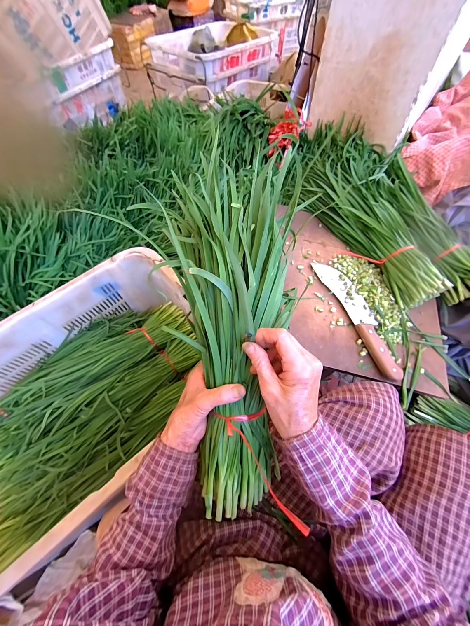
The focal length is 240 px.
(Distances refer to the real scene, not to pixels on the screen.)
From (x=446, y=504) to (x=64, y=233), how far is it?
971 millimetres

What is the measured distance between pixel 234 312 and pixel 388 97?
70.4 cm

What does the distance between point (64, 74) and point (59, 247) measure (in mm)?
1105

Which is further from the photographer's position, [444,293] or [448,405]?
[448,405]

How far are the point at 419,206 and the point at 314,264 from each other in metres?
0.279

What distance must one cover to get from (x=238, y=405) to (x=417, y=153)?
77.9 cm

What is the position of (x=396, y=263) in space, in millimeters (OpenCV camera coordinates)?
(343, -105, 500)

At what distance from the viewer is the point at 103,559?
0.273 m

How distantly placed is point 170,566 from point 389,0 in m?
1.044

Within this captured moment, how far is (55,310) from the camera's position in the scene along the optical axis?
596 mm

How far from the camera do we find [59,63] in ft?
3.573

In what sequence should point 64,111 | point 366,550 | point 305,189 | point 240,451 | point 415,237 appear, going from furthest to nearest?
point 64,111, point 305,189, point 415,237, point 240,451, point 366,550

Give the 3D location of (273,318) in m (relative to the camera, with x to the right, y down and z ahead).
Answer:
(0.052, 0.008, 0.314)

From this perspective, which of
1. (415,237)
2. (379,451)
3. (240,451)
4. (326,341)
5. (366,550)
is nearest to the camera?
(366,550)

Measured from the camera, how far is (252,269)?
0.293m

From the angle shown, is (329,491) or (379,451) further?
(379,451)

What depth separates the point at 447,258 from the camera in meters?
0.508

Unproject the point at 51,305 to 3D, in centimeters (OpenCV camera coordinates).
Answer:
(-45.4, -1.8, 58.4)

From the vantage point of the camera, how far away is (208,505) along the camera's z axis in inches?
11.41

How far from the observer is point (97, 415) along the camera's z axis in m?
0.546

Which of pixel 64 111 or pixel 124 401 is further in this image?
pixel 64 111

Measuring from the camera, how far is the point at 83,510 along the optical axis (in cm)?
36.5

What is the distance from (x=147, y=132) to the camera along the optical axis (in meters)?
0.796
